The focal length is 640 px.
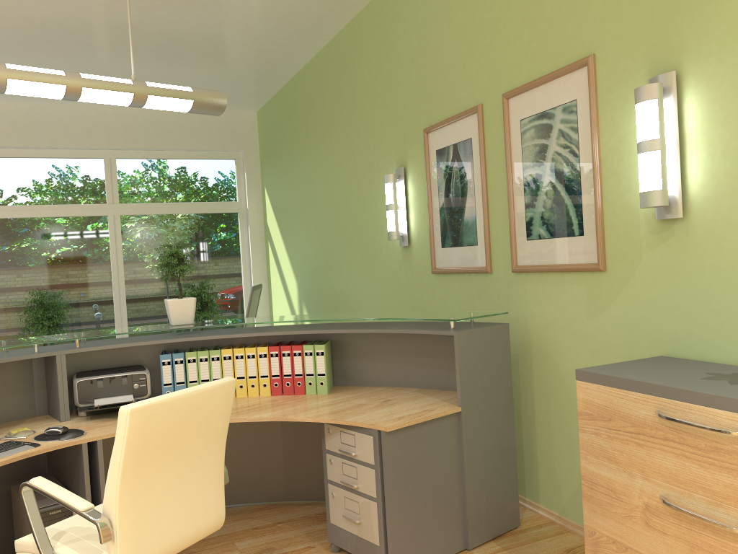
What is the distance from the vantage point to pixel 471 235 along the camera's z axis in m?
3.96

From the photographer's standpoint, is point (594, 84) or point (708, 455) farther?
point (594, 84)

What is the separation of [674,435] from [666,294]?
0.76 metres

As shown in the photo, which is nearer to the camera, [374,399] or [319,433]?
[374,399]

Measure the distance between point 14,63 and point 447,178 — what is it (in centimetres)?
447

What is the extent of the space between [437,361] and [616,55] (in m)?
1.76

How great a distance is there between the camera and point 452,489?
308 centimetres

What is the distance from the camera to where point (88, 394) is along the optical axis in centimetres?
341

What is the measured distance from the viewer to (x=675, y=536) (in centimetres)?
211

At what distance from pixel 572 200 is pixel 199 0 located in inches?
132

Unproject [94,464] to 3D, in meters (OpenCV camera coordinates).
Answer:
(-1.30, 0.89, 3.03)

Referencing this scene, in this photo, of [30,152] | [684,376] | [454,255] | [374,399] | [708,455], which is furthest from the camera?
[30,152]

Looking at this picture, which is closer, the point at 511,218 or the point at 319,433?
the point at 511,218

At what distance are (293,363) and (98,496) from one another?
1181 millimetres

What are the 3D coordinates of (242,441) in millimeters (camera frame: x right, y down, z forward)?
(-773, 1002, 3905)

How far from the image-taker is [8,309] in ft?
24.3

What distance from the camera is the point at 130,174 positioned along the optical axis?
7.93m

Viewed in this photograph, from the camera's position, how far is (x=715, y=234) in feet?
7.99

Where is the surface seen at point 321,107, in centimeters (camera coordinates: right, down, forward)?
(-47, -166, 624)

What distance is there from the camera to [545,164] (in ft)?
10.8

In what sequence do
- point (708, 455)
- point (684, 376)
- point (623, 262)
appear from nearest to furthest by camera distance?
point (708, 455) < point (684, 376) < point (623, 262)

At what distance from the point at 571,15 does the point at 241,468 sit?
310 centimetres

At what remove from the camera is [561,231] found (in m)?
3.22
